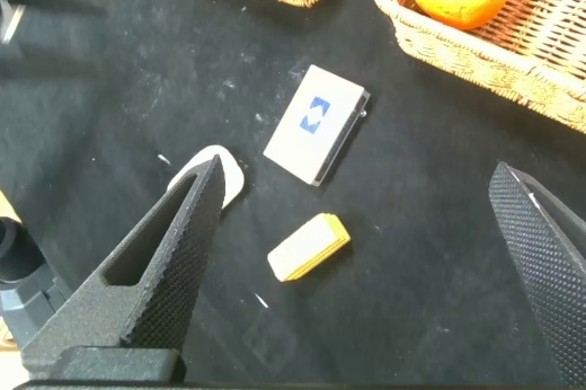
Q: Looking at the picture, what's the actual width of the yellow block at (x=321, y=237)?
A: approx. 3.2 cm
Q: wondering how long the yellow block at (x=321, y=237) is
A: approx. 7.2 cm
Q: What distance separates the yellow block at (x=321, y=237) from the camera?
A: approx. 30.4 cm
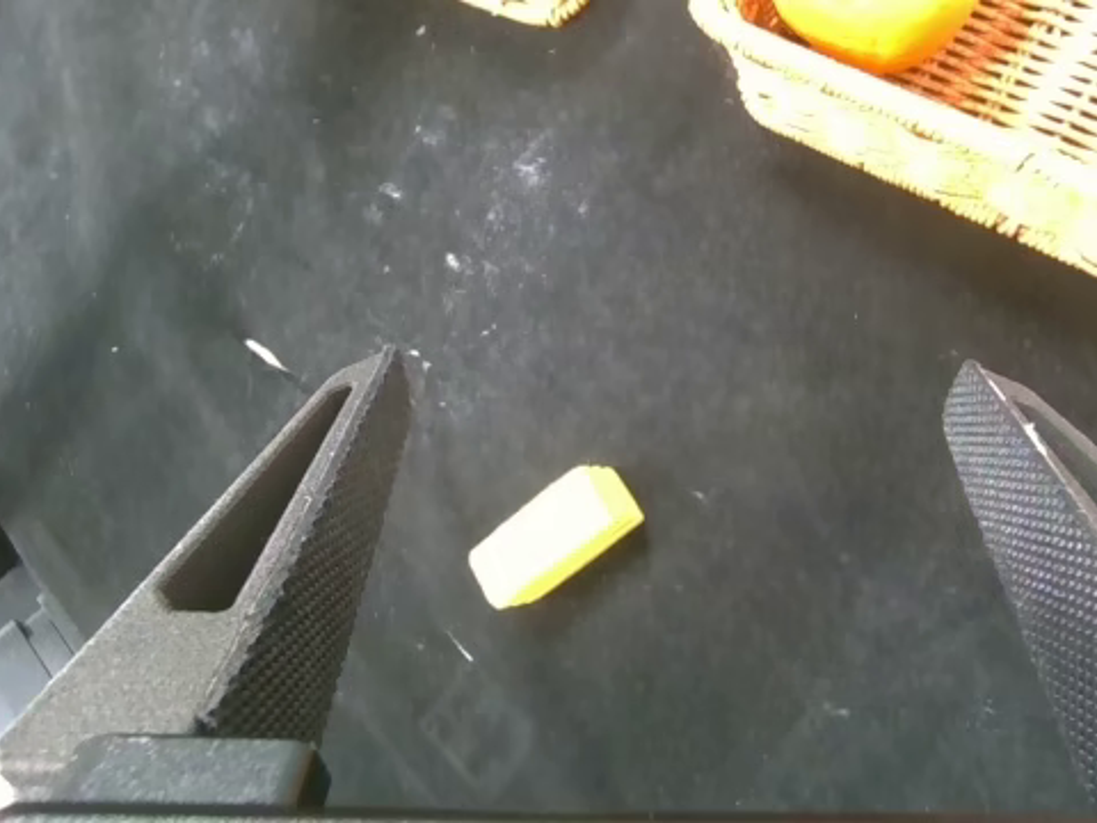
Q: What distance separates the yellow block at (x=583, y=513) from the camera?
A: approx. 29.2 cm
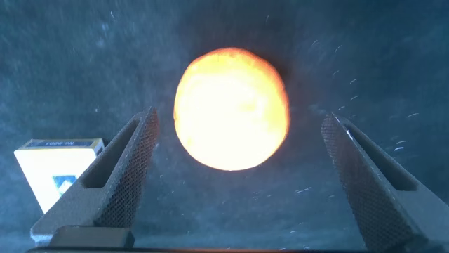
Q: What distance separates the orange fruit from the camera?
A: approx. 11.9 cm
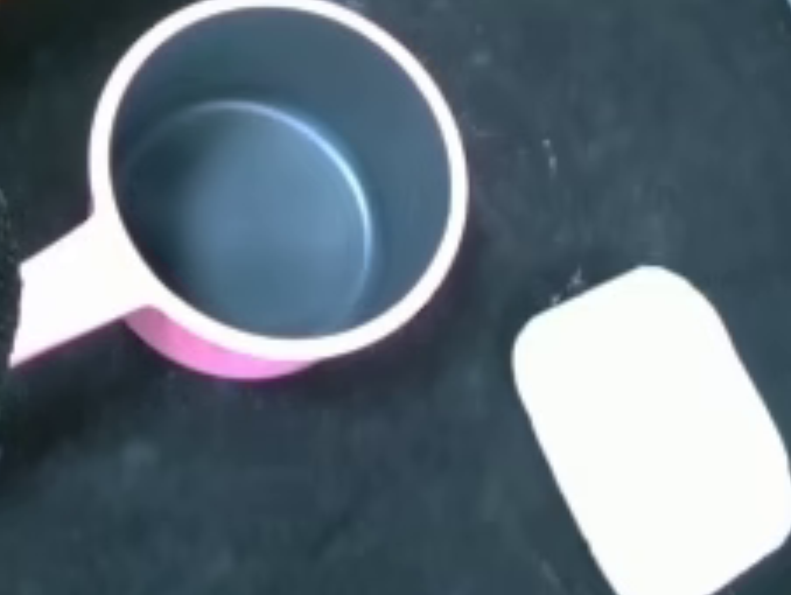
Q: What distance separates the white soap bar at (x=656, y=432) from the camera?
A: approx. 30.0 cm
